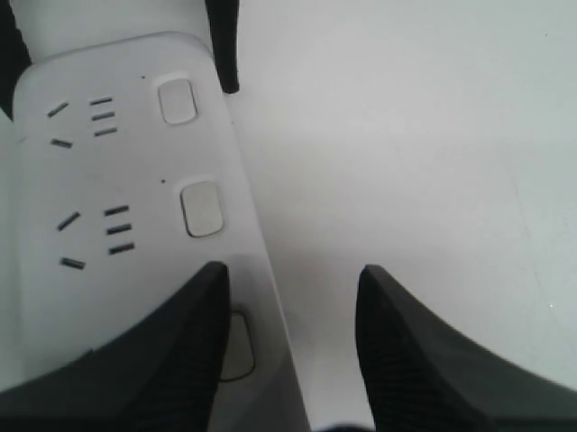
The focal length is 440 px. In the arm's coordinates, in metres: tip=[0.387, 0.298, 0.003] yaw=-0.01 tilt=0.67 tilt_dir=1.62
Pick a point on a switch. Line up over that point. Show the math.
Switch: pixel (239, 346)
Going straight down, the gripper lands at: (294, 323)
Offset right in the picture ≈ -0.014 m
Offset up in the picture ≈ -0.006 m
Picture right, in the arm's axes = (cos(yaw), sin(yaw)) = (cos(-0.01), sin(-0.01)) = (1.000, -0.010)
Picture up, in the arm's axes = (-sin(yaw), cos(yaw)) = (0.010, 1.000)
Move = offset right × picture right + offset up × picture up = -0.014 × (1.000, -0.010) + (-0.006) × (0.010, 1.000) = (-0.014, -0.006) m
Target = tip + move = (0.387, 0.298) + (-0.014, -0.006) = (0.373, 0.292) m
Distance to move = √((-0.014)² + (-0.006)²) = 0.015 m
Lined up before the move (within 0.02 m)? 0.015 < 0.02, so yes
